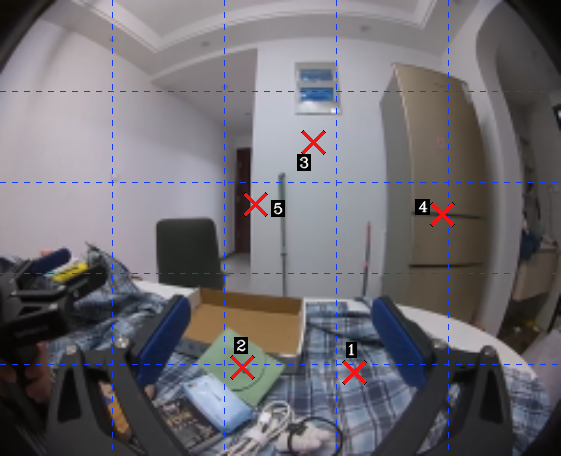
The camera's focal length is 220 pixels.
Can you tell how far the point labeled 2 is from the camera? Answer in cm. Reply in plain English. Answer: That's 22.8 cm.
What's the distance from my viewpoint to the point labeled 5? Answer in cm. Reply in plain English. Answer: It's 150.9 cm away.
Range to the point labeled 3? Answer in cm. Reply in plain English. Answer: Maybe 138.1 cm.
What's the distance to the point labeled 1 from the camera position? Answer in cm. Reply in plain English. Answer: Approximately 24.7 cm.
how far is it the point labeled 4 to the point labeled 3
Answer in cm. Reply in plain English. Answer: I'd say 95.1 cm.
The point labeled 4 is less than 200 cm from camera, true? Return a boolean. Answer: true
